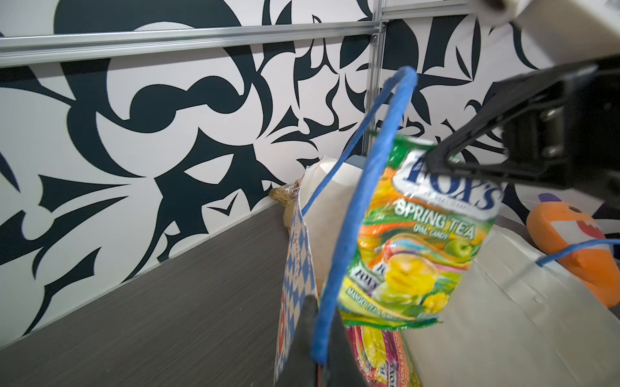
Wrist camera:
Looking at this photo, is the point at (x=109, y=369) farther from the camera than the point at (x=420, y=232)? Yes.
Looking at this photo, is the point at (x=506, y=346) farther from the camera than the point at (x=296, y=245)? Yes.
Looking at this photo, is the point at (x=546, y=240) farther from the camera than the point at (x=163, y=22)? Yes.
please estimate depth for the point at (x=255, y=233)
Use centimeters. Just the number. 56.0
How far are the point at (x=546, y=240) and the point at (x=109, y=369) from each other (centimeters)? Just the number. 83.2
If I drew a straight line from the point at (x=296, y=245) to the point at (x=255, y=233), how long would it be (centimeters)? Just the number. 45.8
